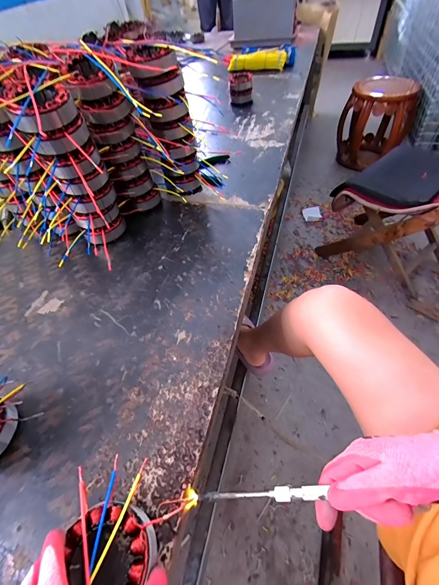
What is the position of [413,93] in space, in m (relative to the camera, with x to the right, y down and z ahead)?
(0.913, -0.935, 1.323)

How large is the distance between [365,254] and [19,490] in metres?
1.30

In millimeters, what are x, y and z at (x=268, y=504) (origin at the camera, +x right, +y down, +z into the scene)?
(130, 559, 742)

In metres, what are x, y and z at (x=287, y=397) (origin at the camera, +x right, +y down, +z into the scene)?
(0.221, 0.338, 0.906)

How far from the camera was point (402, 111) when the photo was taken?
1.35 m

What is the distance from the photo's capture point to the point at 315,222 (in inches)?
54.32

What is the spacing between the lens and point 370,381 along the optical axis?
38.4 centimetres

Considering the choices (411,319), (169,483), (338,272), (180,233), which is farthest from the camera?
(338,272)

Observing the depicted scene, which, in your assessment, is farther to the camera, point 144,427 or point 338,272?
point 338,272

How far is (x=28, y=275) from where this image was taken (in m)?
0.56

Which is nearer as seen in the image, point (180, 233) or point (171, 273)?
point (171, 273)

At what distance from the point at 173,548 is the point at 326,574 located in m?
0.59

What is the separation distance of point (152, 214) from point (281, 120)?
563 millimetres

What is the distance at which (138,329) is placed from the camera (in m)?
0.45

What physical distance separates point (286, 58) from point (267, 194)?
0.96 metres

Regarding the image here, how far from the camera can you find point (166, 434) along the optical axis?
1.127 feet

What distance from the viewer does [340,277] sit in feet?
3.72

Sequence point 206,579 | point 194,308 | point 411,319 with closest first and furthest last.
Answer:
point 194,308 → point 206,579 → point 411,319

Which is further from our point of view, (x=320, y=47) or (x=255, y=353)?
(x=320, y=47)

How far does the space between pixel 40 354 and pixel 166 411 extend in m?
0.23

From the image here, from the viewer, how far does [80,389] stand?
39.0 centimetres

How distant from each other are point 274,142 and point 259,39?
43.67 inches

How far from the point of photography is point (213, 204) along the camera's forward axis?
642mm
